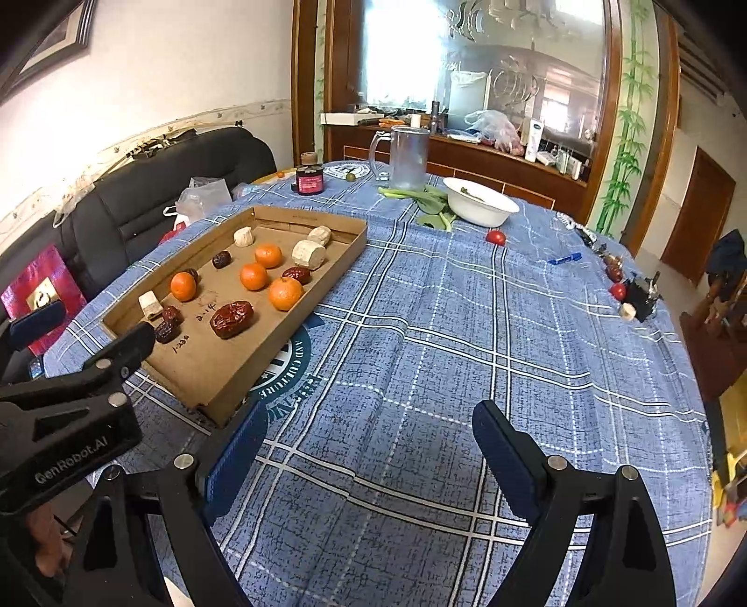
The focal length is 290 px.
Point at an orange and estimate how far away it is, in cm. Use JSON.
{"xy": [286, 292], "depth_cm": 27.1}
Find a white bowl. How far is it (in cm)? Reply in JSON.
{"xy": [489, 214], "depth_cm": 43.7}
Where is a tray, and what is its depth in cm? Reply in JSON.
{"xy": [208, 371], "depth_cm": 22.5}
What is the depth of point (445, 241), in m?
0.413
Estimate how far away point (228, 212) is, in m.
0.463
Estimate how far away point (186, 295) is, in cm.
28.0
